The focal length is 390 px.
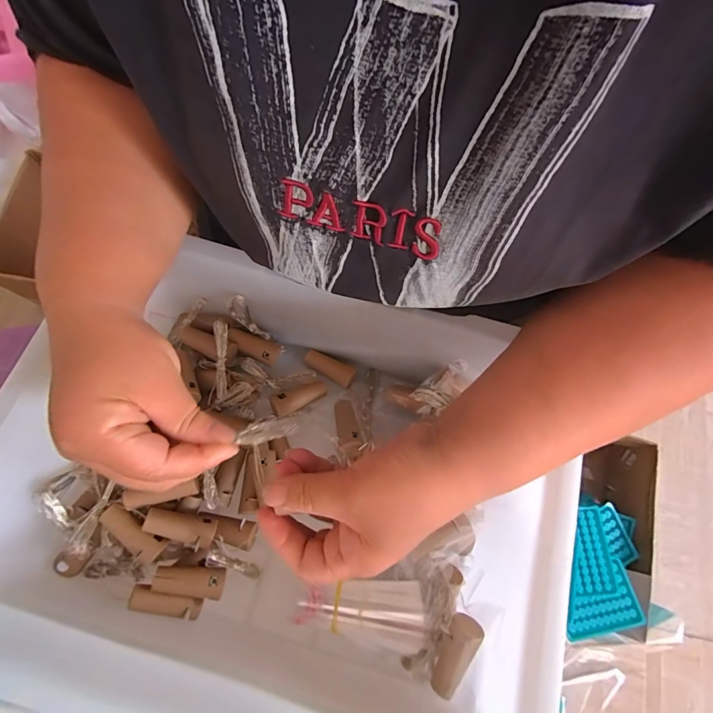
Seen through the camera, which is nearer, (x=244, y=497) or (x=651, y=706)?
(x=244, y=497)

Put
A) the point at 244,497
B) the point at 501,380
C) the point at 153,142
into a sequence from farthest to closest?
the point at 244,497, the point at 153,142, the point at 501,380

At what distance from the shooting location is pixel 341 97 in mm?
170

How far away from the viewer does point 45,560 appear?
0.295 metres

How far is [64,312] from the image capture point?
0.671 feet

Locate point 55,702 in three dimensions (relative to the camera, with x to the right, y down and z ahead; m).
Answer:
(-0.186, 0.214, 0.241)

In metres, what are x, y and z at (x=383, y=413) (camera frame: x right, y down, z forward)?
(0.024, 0.050, 0.344)

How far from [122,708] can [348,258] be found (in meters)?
0.318

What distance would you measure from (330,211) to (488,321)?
0.138 m

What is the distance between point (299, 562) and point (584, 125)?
0.829ft

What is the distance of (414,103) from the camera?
164mm

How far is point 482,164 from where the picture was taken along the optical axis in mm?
164

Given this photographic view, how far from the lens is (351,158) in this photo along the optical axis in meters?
0.179

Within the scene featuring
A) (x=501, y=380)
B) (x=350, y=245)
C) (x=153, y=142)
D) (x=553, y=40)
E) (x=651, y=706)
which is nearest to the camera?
(x=553, y=40)

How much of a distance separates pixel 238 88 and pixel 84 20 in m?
0.114

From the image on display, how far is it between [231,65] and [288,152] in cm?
3.9

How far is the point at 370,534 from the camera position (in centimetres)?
20.6

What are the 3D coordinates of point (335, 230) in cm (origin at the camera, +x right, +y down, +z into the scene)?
(-1.1, -6.7, 20.7)

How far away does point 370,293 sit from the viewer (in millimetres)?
235

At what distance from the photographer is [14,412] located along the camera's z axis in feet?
0.822

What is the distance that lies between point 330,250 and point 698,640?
3.329ft

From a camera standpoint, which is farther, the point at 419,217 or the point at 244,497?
the point at 244,497

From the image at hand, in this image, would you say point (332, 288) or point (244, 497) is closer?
point (332, 288)
